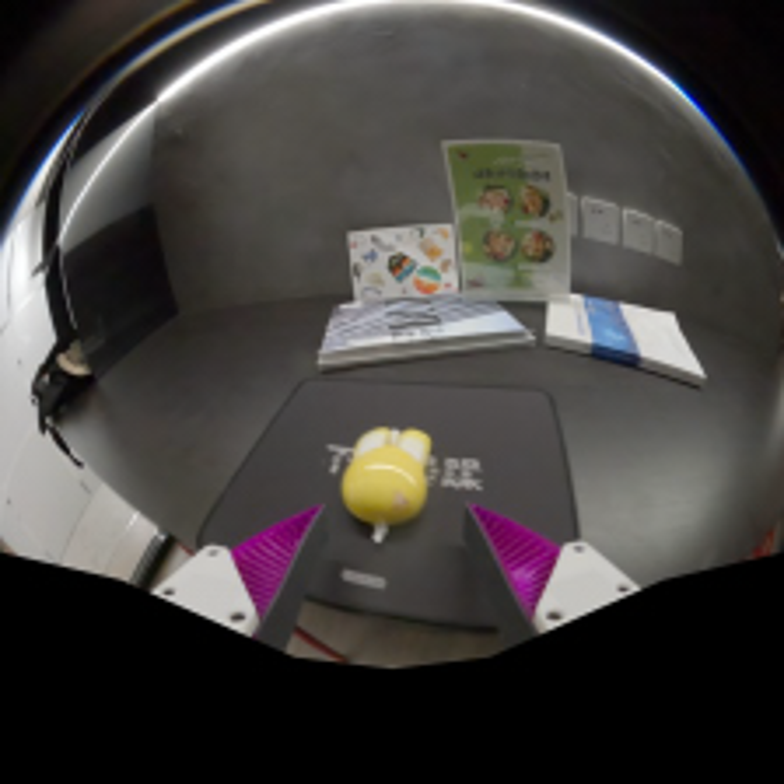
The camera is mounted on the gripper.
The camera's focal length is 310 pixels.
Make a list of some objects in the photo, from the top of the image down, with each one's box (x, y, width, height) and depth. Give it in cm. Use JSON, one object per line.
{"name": "green brochure", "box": [444, 140, 126, 161], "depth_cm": 42.1}
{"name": "white wall socket", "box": [581, 196, 39, 49], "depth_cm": 43.4}
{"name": "white patterned card", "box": [346, 224, 112, 77], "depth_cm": 57.4}
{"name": "white book", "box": [546, 294, 161, 91], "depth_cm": 36.3}
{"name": "stack of magazines", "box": [318, 298, 218, 73], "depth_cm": 46.4}
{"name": "black mat", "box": [200, 382, 378, 244], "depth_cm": 25.6}
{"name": "yellow toy", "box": [343, 427, 87, 115], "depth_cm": 19.6}

